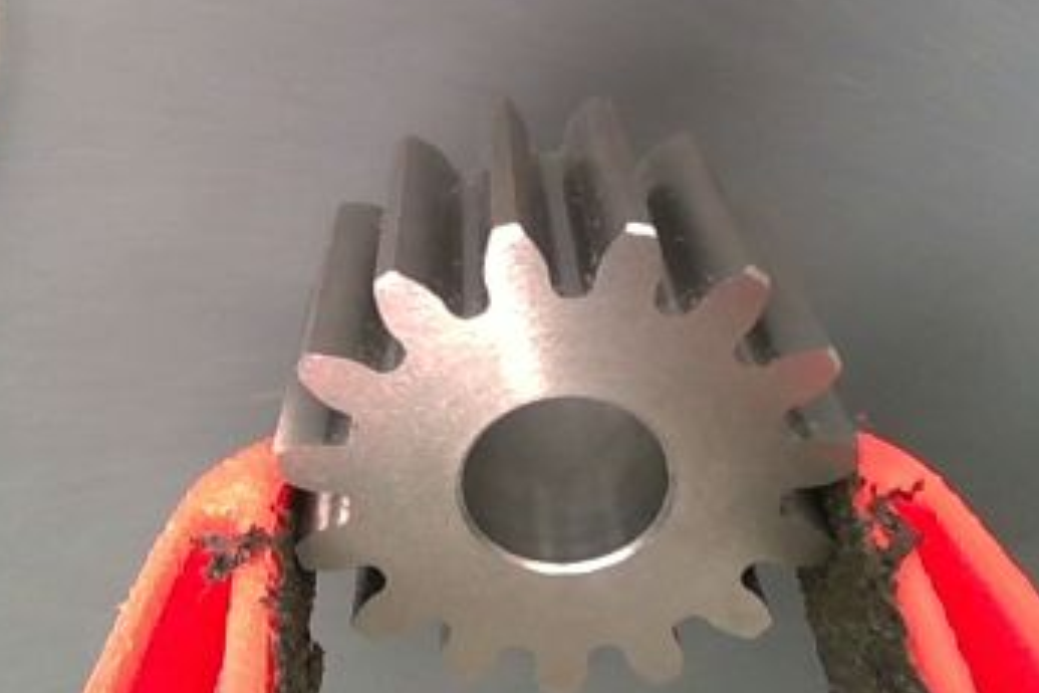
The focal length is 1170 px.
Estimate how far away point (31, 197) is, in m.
0.161
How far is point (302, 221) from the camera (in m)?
0.162
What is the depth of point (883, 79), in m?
0.155
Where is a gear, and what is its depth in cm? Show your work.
Location: (552, 426)
Opposite edges: (307, 322), (842, 475)
Size in the image = sqrt((842 - 307)^2 + (475 - 322)^2) = 556 px
True size ≈ 3.9 cm
Distance = focal length * true size / size in the image = 1170 * 3.9 / 556 = 8.2 cm
